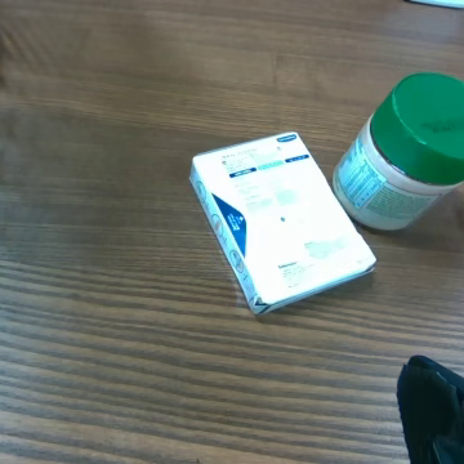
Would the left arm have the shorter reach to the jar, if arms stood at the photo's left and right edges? No
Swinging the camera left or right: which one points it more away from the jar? Left
